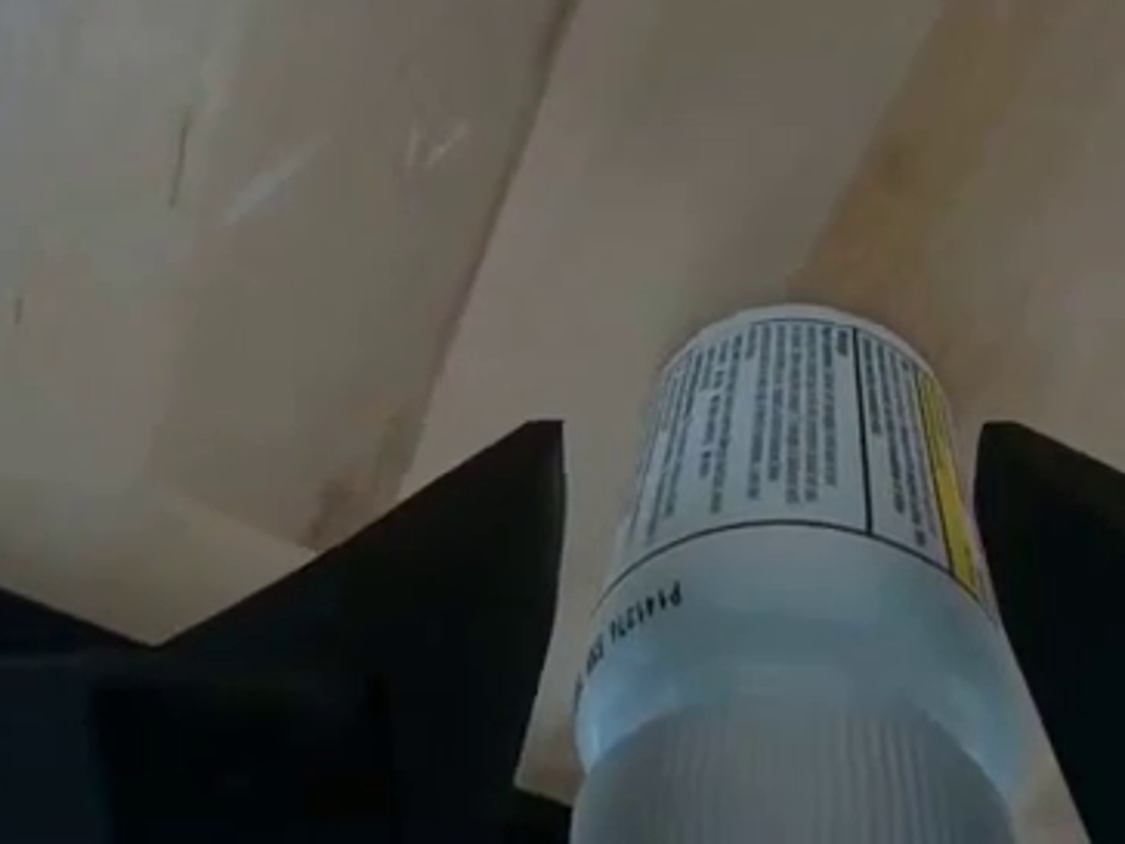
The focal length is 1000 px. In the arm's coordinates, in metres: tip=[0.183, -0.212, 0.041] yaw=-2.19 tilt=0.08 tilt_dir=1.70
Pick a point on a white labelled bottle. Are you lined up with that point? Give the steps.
White labelled bottle: at (786, 517)
Spot straight below the gripper: (786, 469)
Error right in the image ≈ 0.000 m
Error up in the image ≈ -0.005 m
Image right, in the arm's axes = (cos(yaw), sin(yaw)) = (cos(-2.19), sin(-2.19)) = (-0.580, -0.814)
Image up, in the arm's axes = (-sin(yaw), cos(yaw)) = (0.814, -0.580)
Move = error right * image right + error up * image up = 0.000 * (-0.580, -0.814) + (-0.005) * (0.814, -0.580) = (-0.004, 0.003) m
Target = tip + move = (0.183, -0.212) + (-0.004, 0.003) = (0.179, -0.209) m
Distance to move = sqrt((-0.004)^2 + 0.003^2) = 0.005 m
Lined up (within 0.02 m)? 0.005 < 0.02, so yes
